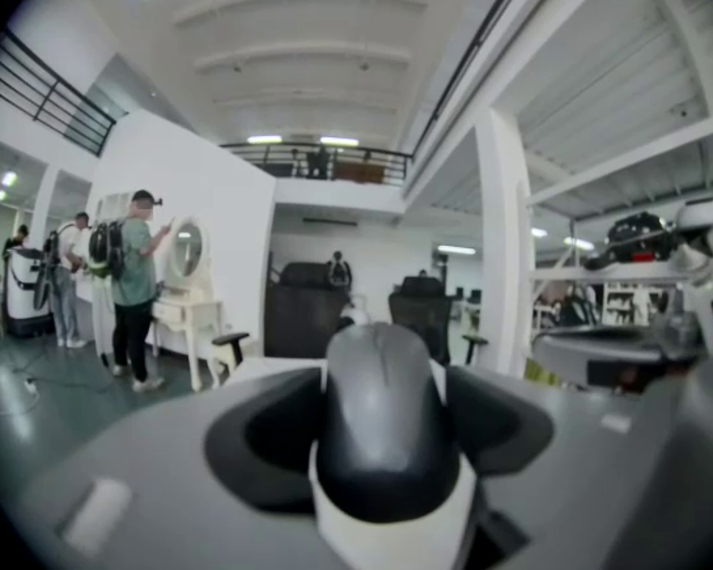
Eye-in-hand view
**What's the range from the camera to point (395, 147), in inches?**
About 181.9 in

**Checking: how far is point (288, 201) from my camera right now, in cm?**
About 314.5 cm

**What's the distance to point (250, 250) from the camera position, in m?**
About 1.794 m

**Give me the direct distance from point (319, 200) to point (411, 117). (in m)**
About 2.963 m

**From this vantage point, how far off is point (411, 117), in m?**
About 3.427 m

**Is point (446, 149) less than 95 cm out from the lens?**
No

